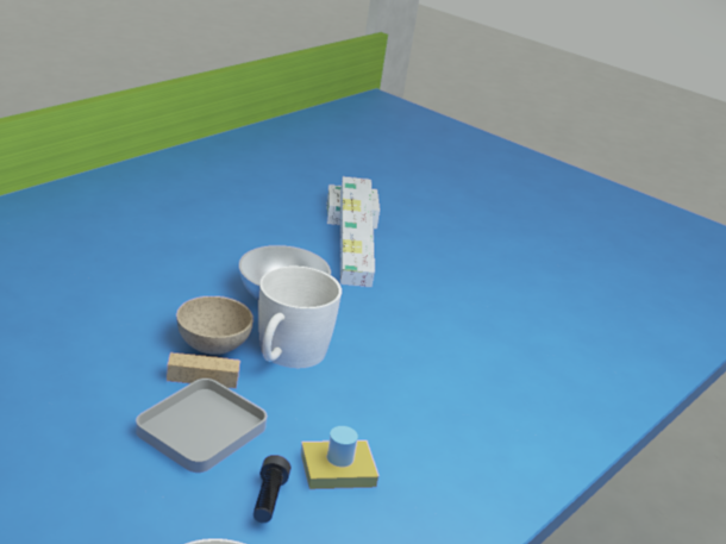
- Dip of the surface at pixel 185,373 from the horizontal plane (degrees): 90°
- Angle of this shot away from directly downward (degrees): 61°
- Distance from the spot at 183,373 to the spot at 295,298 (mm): 190 millimeters
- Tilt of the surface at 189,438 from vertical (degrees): 90°
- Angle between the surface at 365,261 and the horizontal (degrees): 10°
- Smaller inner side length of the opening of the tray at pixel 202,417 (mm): 98 millimeters
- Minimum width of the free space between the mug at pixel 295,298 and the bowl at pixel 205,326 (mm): 7 millimeters
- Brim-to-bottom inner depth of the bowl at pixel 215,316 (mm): 40 millimeters
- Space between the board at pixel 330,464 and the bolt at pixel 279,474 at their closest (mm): 18 millimeters
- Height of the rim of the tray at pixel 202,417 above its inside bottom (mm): 14 millimeters
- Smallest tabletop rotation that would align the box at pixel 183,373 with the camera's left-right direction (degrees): 1°
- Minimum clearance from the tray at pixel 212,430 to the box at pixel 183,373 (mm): 7 millimeters
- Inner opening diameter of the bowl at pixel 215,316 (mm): 89 millimeters
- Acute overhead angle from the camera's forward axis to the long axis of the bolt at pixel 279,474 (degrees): 2°
